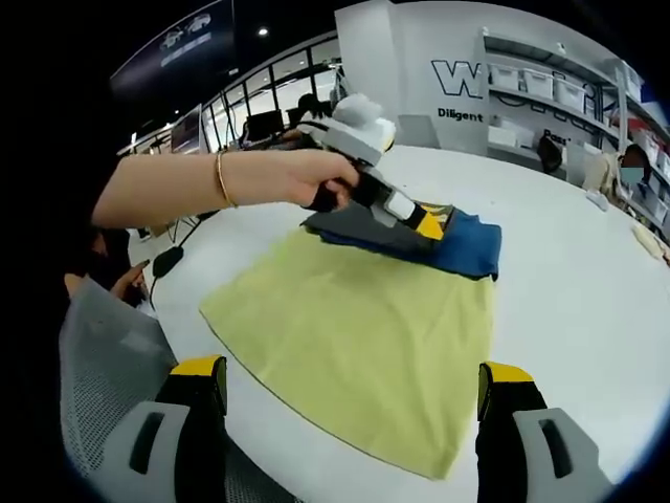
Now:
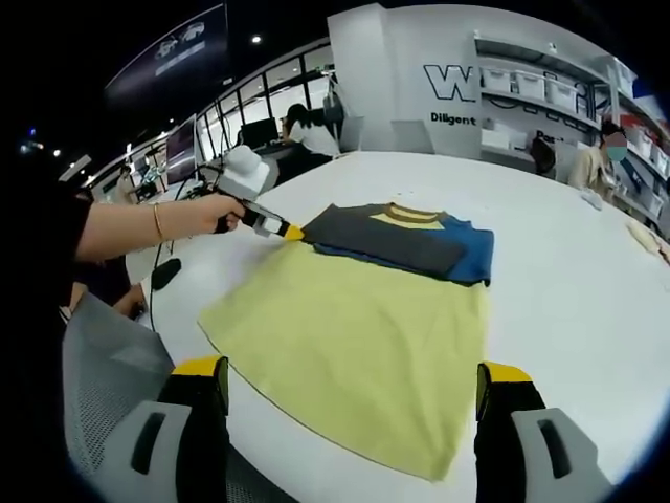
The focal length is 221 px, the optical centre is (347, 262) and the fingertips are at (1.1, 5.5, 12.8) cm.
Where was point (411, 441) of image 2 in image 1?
[413, 438]
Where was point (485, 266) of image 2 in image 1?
[492, 261]
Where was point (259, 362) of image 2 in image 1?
[260, 350]
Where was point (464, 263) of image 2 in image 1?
[471, 257]
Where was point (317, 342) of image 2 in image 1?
[321, 331]
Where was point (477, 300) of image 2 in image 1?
[485, 294]
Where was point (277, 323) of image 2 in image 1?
[281, 311]
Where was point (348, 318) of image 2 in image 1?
[352, 308]
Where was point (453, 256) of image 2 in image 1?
[460, 249]
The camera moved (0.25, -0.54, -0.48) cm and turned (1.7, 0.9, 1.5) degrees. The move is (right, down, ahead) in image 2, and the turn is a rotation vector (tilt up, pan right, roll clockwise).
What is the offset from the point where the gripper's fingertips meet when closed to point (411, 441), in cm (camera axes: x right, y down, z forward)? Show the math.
Same point in image 1: (413, 438)
Lens distortion: too large to triangulate
Depth ≈ 13.5 cm
Right of the camera ≈ 5.4 cm
Down from the camera ≈ 15.1 cm
From the fingertips = (right, down, depth) - fingertips = (5.4, 15.1, 13.5) - (1.1, 5.5, 12.8) = (4.3, 9.6, 0.7) cm
Between the fingers? no
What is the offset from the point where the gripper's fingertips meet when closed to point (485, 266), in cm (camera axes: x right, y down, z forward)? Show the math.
Same point in image 1: (492, 261)
Lens distortion: too large to triangulate
Depth ≈ 27.6 cm
Right of the camera ≈ 20.0 cm
Down from the camera ≈ 0.6 cm
From the fingertips = (right, down, depth) - fingertips = (20.0, 0.6, 27.6) - (1.1, 5.5, 12.8) = (18.9, -4.9, 14.8) cm
Between the fingers? no
